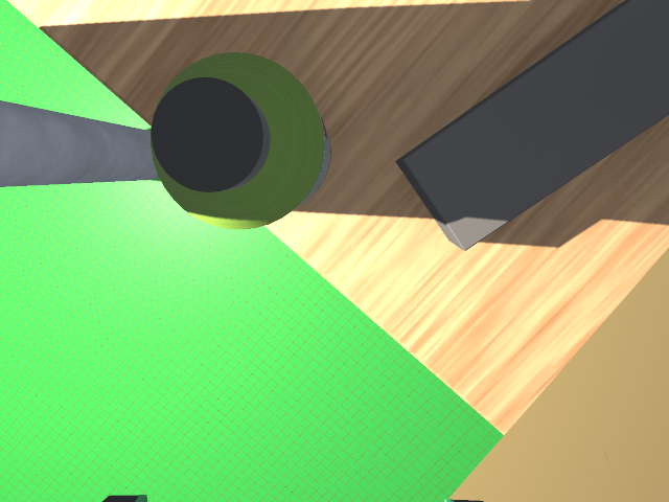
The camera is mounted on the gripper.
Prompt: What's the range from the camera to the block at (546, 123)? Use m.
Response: Approx. 0.225 metres

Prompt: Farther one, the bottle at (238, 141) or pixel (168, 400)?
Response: Pixel (168, 400)

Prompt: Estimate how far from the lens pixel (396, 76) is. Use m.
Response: Approx. 0.260 metres

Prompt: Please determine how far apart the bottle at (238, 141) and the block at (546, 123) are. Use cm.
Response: Approx. 14.4 centimetres

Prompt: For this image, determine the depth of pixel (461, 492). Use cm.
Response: Approx. 29.1 centimetres

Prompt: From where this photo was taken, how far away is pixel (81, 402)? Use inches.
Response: Approx. 41.3 inches

